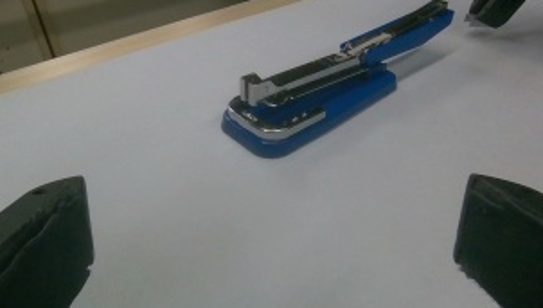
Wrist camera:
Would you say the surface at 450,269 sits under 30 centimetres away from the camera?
Yes.
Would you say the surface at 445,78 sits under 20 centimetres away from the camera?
No.
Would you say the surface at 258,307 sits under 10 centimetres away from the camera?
No.
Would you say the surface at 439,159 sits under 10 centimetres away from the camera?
No.
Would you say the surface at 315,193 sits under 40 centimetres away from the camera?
Yes.
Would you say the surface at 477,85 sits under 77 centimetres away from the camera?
Yes.
